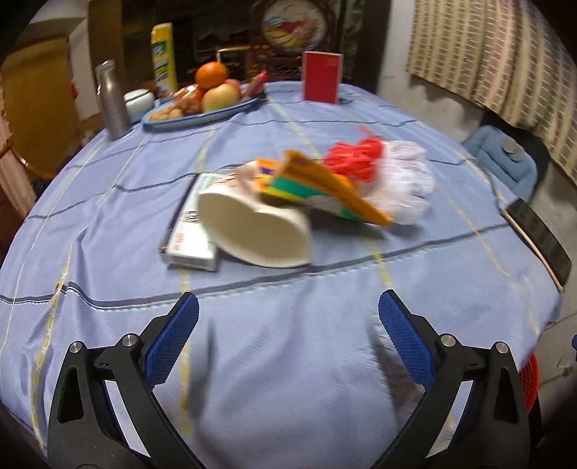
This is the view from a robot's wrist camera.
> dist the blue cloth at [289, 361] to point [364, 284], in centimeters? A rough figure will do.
8 centimeters
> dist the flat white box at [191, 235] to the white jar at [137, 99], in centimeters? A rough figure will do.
57 centimeters
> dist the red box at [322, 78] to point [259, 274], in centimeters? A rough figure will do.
53 centimeters
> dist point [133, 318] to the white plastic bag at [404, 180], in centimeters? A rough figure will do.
26 centimeters
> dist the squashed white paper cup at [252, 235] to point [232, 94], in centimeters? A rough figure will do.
39 centimeters
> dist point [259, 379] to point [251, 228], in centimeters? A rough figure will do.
9 centimeters
